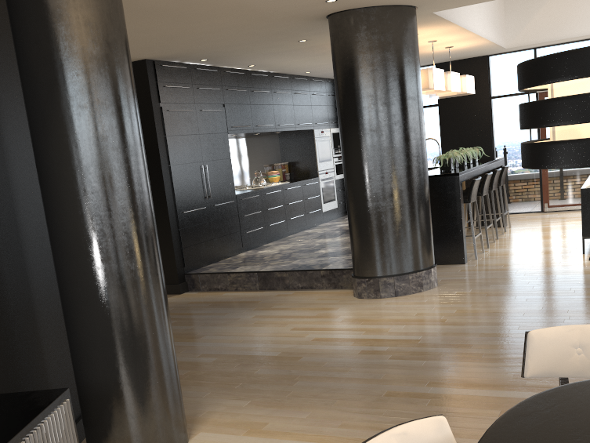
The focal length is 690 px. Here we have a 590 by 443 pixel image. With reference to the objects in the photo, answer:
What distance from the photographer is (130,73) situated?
356 centimetres

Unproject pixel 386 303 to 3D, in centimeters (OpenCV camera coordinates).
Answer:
(88, 78, 662)

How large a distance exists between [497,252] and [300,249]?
2.54m

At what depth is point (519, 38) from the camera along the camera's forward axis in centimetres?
1134

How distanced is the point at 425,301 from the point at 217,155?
153 inches

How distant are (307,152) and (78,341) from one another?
896 centimetres

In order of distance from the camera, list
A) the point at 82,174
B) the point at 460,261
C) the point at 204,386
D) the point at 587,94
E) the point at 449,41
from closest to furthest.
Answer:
1. the point at 587,94
2. the point at 82,174
3. the point at 204,386
4. the point at 460,261
5. the point at 449,41

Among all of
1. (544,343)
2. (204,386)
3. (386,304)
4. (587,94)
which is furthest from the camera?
(386,304)

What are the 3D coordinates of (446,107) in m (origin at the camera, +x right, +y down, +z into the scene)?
(2.67, -2.00, 12.48)

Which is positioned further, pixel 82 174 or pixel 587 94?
pixel 82 174

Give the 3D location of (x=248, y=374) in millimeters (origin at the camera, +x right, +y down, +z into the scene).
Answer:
(-332, 1096, 4888)

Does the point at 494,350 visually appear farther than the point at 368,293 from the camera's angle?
No

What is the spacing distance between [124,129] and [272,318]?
3.39 m

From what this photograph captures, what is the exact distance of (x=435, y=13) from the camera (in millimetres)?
7377

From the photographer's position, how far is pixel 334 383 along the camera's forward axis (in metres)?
4.49

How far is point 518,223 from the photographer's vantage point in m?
11.1

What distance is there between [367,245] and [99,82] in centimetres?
392

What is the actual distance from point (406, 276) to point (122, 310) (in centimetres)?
392

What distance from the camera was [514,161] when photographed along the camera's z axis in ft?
40.0

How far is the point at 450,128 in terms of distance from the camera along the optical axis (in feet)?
41.0

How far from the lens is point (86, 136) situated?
335cm

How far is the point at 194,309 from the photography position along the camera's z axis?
7.32m
